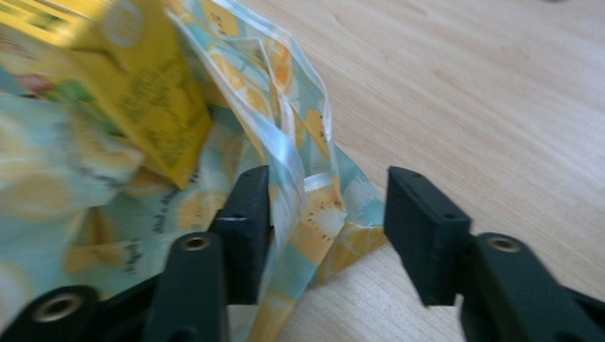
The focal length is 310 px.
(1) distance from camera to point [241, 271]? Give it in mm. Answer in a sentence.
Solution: Its depth is about 73 millimeters.
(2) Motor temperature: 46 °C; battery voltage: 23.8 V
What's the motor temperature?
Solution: The motor temperature is 46 °C.
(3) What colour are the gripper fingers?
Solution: Black.
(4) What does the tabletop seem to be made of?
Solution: It seems to be made of light wood or a wood-look material.
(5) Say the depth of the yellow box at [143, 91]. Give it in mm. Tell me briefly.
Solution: Roughly 130 millimeters from the viewpoint.
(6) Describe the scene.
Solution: A crinkled bag with a pattern of orange and yellow fruit on pale blue lies on a light wood-grain surface, with a yellow box at the upper left. Two black gripper fingers reach in from the bottom, on either side of part of the bag.
